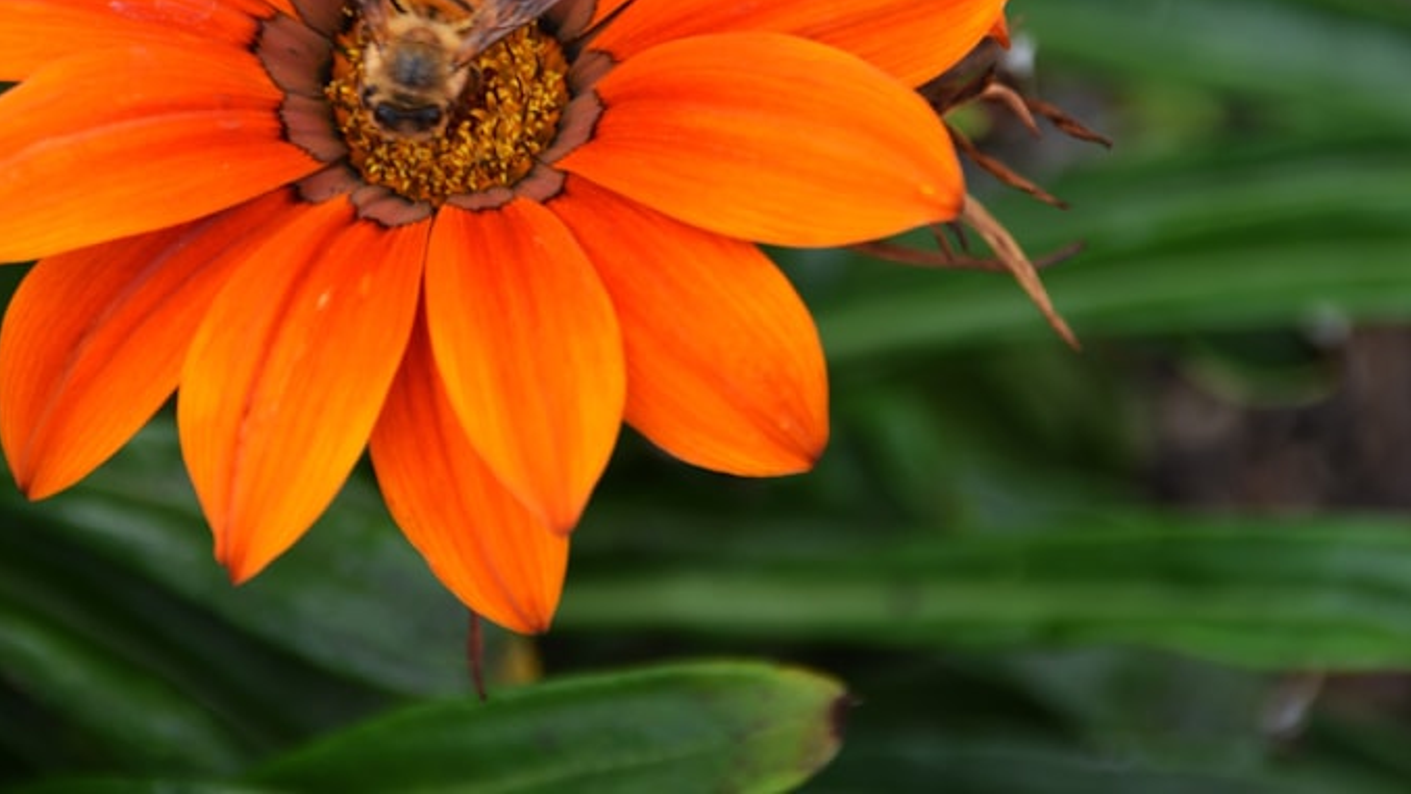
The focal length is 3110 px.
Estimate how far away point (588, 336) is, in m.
0.176
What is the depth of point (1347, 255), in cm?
25.9
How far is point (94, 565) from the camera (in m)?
0.242
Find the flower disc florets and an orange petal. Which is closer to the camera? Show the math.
Flower disc florets: at (472, 126), depth: about 20.3 cm
Orange petal: at (92, 157), depth: about 17.8 cm
Compare the depths: 17.8 < 20.3
Answer: orange petal
